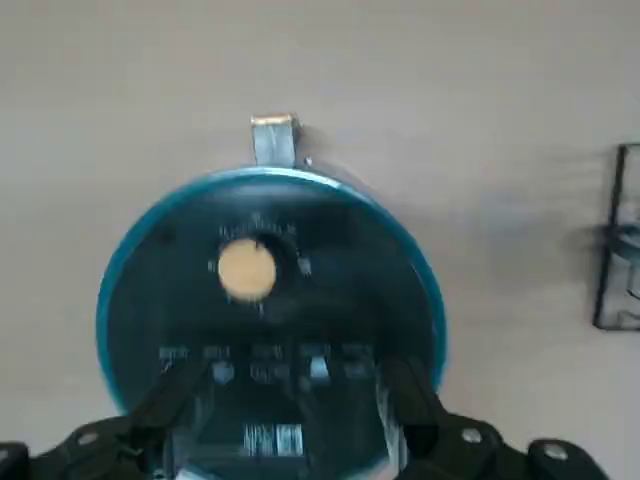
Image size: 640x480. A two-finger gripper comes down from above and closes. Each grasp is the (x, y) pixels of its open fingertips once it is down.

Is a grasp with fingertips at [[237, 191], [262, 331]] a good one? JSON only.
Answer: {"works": true}

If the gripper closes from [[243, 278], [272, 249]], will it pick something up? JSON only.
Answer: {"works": false, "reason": "too_narrow"}

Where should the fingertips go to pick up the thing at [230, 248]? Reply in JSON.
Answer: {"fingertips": [[217, 227], [297, 296]]}

